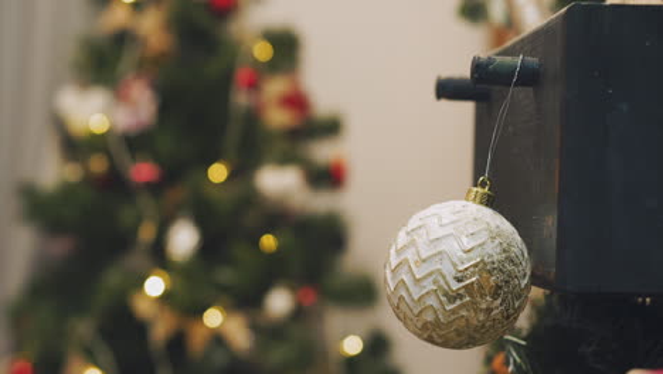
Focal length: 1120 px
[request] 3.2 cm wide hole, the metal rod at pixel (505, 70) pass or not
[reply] Yes.
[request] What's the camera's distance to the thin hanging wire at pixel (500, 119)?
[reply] Approx. 56.6 cm.
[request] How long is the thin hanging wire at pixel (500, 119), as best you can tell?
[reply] Approx. 6.4 cm.
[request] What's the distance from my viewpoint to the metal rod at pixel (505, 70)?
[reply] Approx. 50.7 cm.
